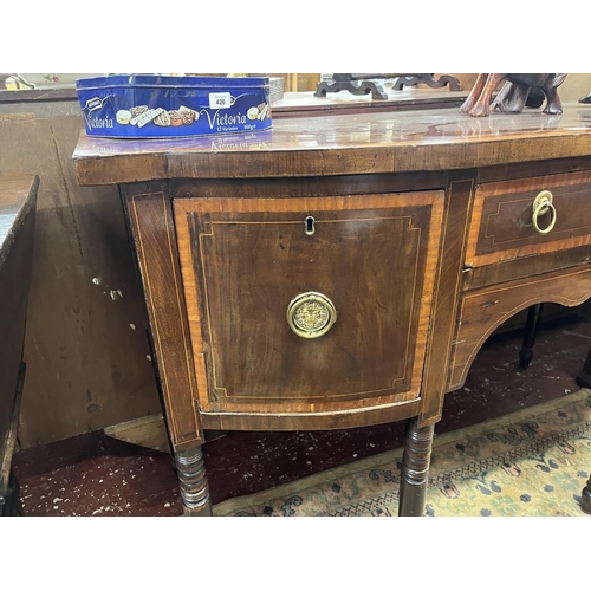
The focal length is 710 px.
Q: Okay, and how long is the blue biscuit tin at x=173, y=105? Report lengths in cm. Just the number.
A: 28
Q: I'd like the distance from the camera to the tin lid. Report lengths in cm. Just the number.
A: 105
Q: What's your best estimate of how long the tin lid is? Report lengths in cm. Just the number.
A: 28
